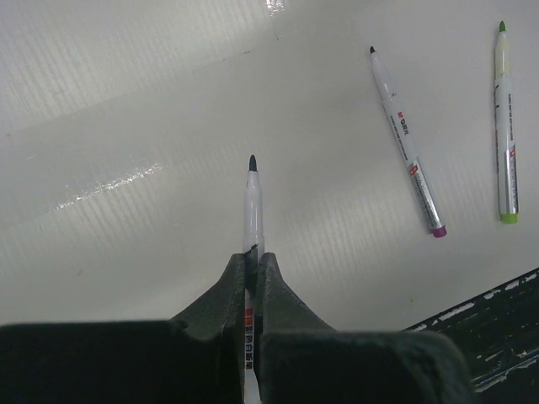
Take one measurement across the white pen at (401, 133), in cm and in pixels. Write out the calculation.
True size ≈ 13.2 cm
Edges: (370, 47), (439, 236)
Apparent size = √((439 − 370)² + (236 − 47)²) = 201 px
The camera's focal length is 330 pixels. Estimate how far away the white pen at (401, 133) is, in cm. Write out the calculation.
Depth = focal length × true size ÷ apparent size = 330 × 13.2 ÷ 201 = 21.7 cm
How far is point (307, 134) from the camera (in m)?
0.205
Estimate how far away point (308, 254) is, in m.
0.215
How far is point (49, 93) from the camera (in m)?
0.182
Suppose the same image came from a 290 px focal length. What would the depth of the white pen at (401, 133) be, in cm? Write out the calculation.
Depth = focal length × true size ÷ apparent size = 290 × 13.2 ÷ 201 = 19.0 cm
